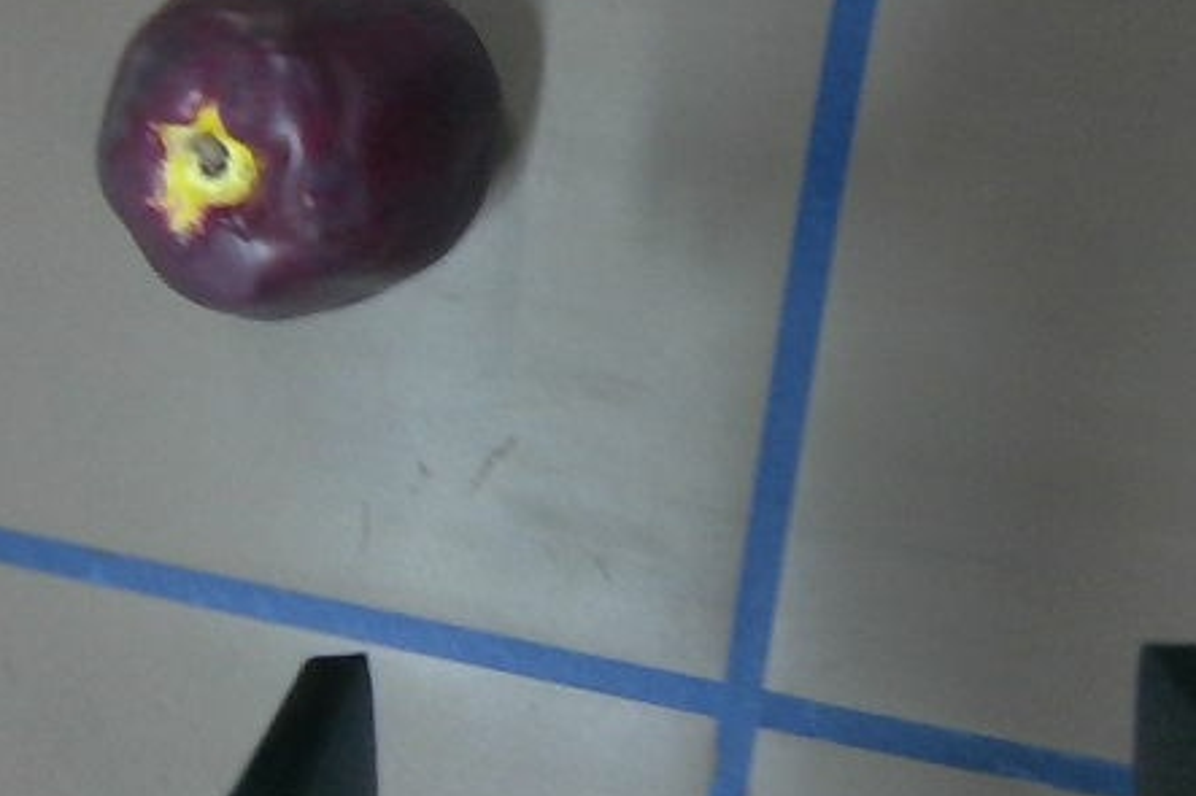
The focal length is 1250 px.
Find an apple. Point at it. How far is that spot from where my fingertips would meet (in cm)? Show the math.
Where the fingertips would meet: at (747, 677), depth ≈ 16.0 cm
Apple: at (303, 117), depth ≈ 22.5 cm
Ahead = object depth - fingertip depth = 22.5 - 16.0 = 6.5 cm
Right of the fingertips ≈ -7.5 cm
Down from the fingertips ≈ -7.8 cm
Total distance = √(ahead² + right² + down²) = √(6.5² + (-7.5)² + (-7.8)²) = 12.6 cm
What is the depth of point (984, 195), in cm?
28.8
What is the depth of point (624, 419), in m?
0.306
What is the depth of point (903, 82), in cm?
28.6
